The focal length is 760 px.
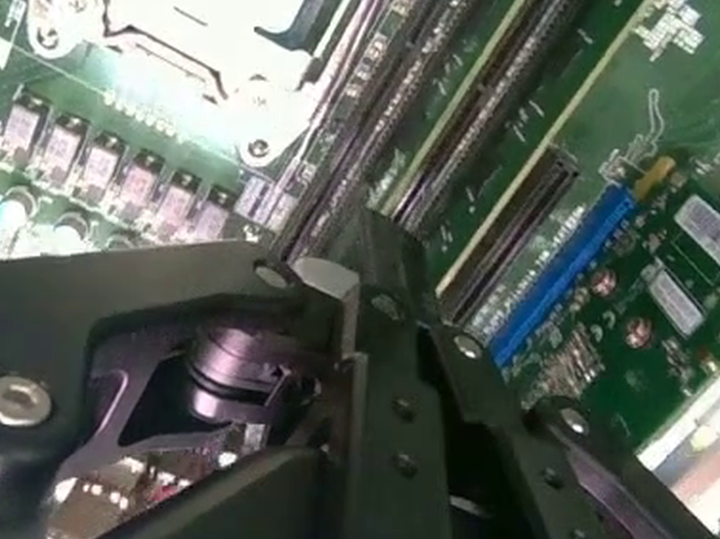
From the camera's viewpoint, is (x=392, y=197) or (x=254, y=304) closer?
(x=254, y=304)

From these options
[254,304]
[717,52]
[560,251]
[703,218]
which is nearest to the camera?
[254,304]

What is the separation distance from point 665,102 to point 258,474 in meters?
0.151

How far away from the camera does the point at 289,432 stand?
11.5cm

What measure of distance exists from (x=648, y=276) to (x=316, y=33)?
0.305 feet

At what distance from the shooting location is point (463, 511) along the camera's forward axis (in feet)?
0.314

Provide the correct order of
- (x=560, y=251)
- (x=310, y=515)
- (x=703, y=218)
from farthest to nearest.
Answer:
(x=560, y=251) → (x=703, y=218) → (x=310, y=515)

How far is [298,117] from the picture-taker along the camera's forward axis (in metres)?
0.187

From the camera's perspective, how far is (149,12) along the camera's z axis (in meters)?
0.171

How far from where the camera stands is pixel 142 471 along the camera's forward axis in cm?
22.3

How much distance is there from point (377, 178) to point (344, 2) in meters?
0.044

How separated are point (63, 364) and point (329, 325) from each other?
0.055 meters

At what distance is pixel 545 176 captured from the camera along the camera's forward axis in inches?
7.58

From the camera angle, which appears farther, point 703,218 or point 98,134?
point 98,134

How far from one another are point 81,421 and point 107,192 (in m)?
0.133

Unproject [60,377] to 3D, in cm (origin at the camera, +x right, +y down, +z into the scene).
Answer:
(-3.1, 1.1, 7.6)

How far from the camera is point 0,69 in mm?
182

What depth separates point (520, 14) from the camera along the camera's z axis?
0.176m

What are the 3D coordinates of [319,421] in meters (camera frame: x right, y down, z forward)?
(-0.005, 0.021, 0.102)

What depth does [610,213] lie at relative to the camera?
0.194 m

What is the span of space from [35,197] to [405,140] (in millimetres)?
98

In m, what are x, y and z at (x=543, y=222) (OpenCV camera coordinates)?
(0.048, -0.012, 0.202)

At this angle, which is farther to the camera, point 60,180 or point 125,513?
point 125,513
